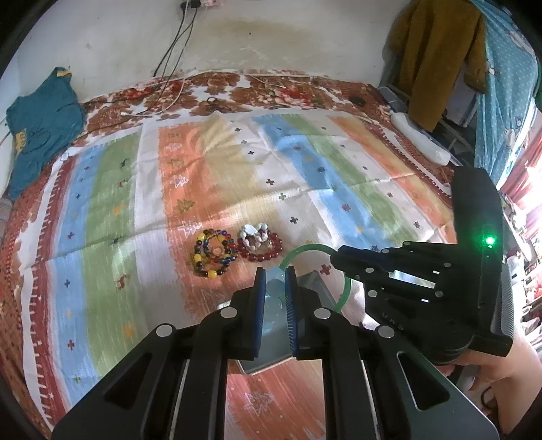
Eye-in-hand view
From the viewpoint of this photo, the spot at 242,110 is 66.0 centimetres away.
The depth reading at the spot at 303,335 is 6.8 centimetres.
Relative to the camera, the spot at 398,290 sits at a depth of 12.2 centimetres.
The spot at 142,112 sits 55.6 centimetres from the camera.
